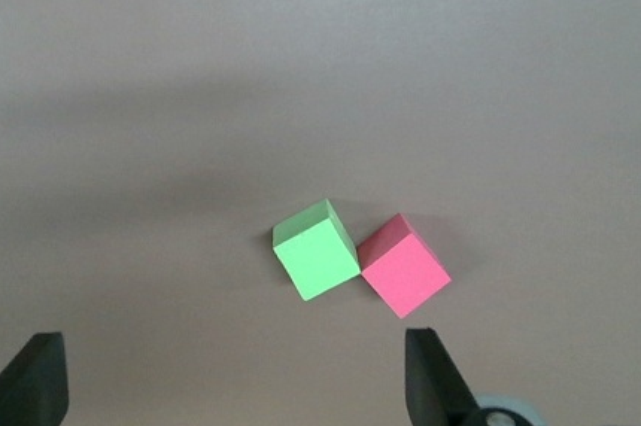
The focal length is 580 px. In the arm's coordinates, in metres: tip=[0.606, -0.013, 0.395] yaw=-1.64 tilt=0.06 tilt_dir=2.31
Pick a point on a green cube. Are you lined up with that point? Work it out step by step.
Green cube: pixel (316, 250)
Spot straight below the gripper: (275, 127)
Offset right in the picture ≈ 0.037 m
Offset up in the picture ≈ -0.104 m
Picture right, in the arm's axes = (cos(yaw), sin(yaw)) = (cos(-1.64), sin(-1.64)) = (-0.069, -0.998)
Picture up, in the arm's axes = (-sin(yaw), cos(yaw)) = (0.998, -0.069)
Move = offset right · picture right + offset up · picture up = 0.037 · (-0.069, -0.998) + (-0.104) · (0.998, -0.069) = (-0.106, -0.030) m
Target = tip + move = (0.606, -0.013) + (-0.106, -0.030) = (0.500, -0.043) m
Length of the move = √((-0.106)² + (-0.030)²) = 0.110 m
Lined up (within 0.02 m)? 0.110 ≥ 0.02, so no
